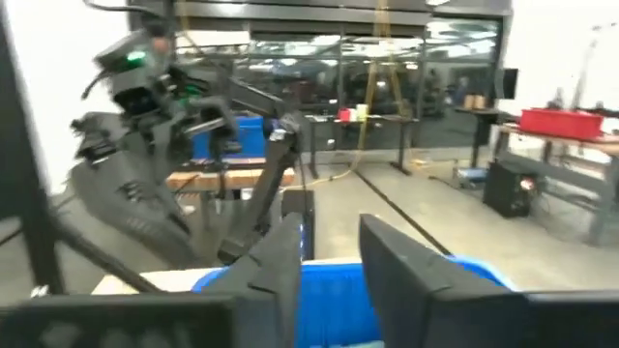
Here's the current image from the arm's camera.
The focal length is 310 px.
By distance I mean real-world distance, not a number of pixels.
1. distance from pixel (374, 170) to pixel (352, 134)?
Straight line: 64 cm.
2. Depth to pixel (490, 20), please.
Roughly 467 cm.
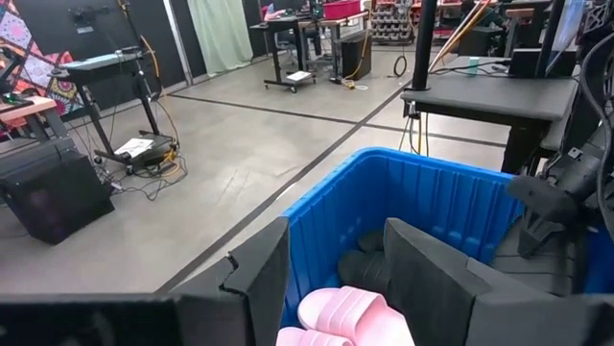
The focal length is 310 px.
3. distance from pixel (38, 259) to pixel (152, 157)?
Straight line: 116 cm.
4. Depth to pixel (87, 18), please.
Roughly 247 cm.
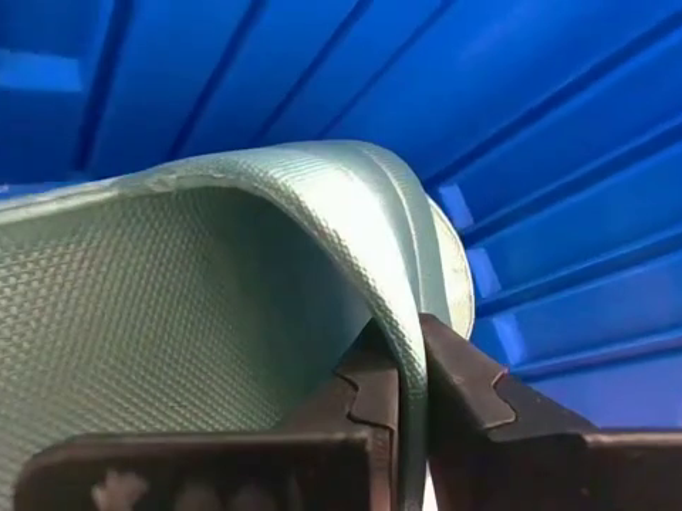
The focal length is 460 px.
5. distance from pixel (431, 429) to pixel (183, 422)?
Straight line: 8 cm.
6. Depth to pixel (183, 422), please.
Roughly 13 cm.
